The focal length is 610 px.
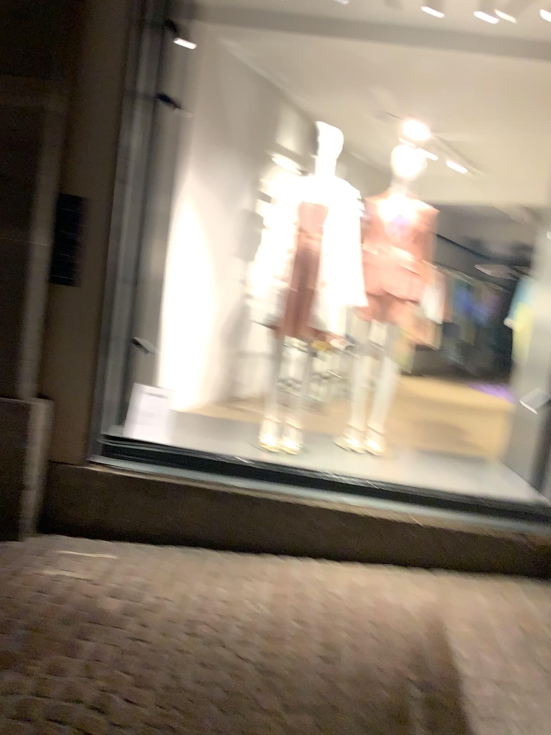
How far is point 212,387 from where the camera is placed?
4309mm

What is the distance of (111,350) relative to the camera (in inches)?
124

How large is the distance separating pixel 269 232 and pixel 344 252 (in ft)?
1.43

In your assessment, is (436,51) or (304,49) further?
(304,49)

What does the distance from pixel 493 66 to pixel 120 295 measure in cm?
273

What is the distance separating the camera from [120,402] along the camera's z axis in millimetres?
3354

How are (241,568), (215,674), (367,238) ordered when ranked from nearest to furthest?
(215,674)
(241,568)
(367,238)

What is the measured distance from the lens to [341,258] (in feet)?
11.3

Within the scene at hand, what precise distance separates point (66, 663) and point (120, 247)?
1.90 metres

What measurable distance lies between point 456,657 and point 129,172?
2.72 metres

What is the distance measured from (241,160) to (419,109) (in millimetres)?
1796

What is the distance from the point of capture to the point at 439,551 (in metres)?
3.10

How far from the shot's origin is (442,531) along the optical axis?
10.1ft

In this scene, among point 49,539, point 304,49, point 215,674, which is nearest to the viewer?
point 215,674

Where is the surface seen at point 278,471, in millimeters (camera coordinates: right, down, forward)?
(21, 610, 3334)

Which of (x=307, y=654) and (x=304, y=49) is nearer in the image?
(x=307, y=654)

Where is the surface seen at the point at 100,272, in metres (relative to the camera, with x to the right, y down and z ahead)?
(-0.88, -0.44, 3.09)

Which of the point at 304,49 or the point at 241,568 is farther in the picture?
the point at 304,49

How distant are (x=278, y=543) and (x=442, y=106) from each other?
129 inches

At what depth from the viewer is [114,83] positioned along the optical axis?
3.04 meters

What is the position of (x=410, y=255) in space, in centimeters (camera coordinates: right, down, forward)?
(79, -60, 352)

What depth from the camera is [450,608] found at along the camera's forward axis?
257cm

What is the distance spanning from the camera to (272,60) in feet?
14.6
